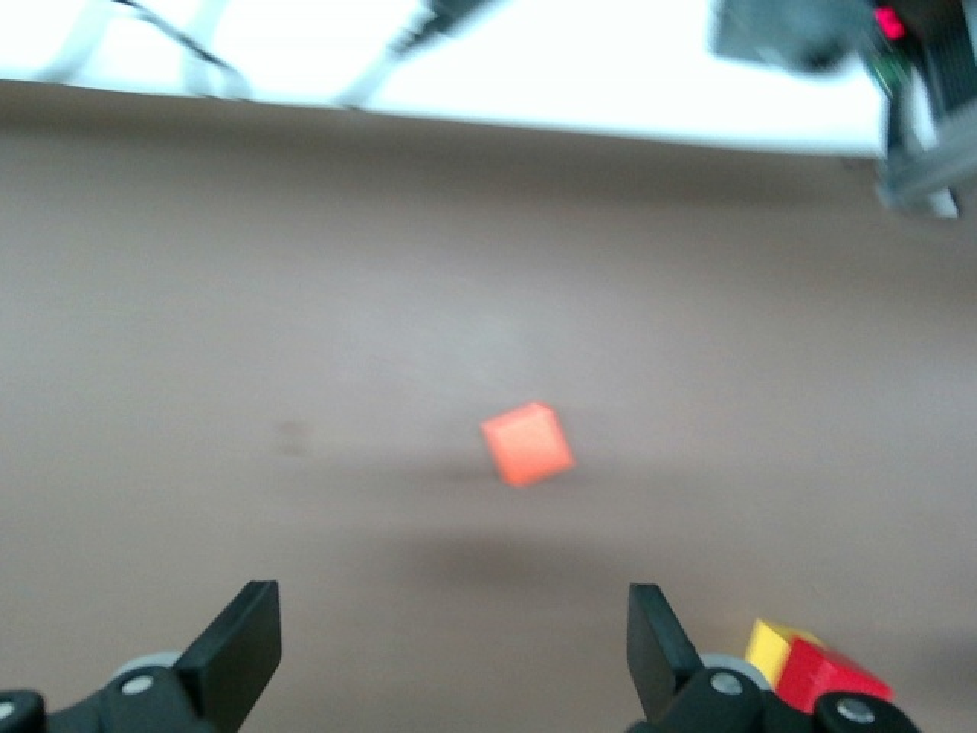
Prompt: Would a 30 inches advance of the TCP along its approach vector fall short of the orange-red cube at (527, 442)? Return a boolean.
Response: false

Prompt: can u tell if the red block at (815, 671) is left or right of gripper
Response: right

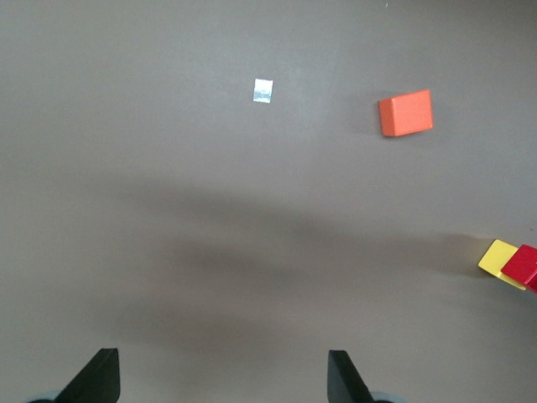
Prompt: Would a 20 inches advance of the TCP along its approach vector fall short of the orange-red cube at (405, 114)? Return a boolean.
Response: false

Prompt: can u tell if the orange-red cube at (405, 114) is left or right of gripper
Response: right

